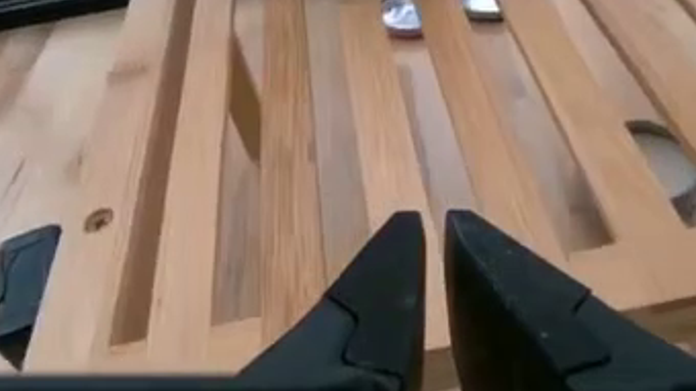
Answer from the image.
Input: Depth estimate for point (203, 115), please. Roughly is fine.
Output: ~20 cm
Input: which of point (117, 197) and point (514, 346) does the camera see from farther away
Output: Point (117, 197)
Input: What's the depth of point (459, 338) in this frame? Roughly is fine.
Output: ~10 cm
Input: What is the distance between the camera and point (615, 334)? Roughly is fine.
Output: ~7 cm
